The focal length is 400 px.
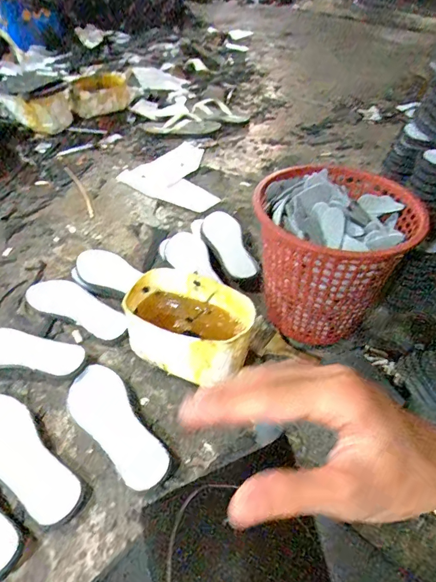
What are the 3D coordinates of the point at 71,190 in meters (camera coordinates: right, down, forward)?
(-0.386, -0.264, 1.055)

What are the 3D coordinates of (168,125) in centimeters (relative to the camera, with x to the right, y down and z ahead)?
(-16.3, -54.8, 132.8)

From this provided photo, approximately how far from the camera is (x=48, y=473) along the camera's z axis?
546 mm

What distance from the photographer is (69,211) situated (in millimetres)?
995

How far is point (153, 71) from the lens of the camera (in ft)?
5.002

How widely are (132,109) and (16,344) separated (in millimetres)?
1019

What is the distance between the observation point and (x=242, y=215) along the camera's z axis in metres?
1.008

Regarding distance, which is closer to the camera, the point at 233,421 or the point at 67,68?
the point at 233,421

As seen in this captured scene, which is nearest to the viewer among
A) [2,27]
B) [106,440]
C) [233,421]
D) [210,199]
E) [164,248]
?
[233,421]

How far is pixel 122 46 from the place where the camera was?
1.709 meters

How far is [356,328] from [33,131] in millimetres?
1107

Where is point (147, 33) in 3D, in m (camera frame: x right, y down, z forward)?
(-0.302, -1.102, 1.722)

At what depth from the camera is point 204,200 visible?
1.078m

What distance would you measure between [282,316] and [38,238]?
0.592 metres

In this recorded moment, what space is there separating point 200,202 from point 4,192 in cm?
49.8

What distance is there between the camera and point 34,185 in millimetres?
1058

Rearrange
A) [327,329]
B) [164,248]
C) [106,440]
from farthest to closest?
[164,248] → [327,329] → [106,440]

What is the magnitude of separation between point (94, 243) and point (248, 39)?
1.659 meters

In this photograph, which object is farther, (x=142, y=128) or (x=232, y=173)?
(x=142, y=128)

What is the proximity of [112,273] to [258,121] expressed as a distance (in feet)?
2.974

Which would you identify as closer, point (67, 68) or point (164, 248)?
point (164, 248)

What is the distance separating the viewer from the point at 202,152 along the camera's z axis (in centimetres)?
122.6

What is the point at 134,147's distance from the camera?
1.246 m
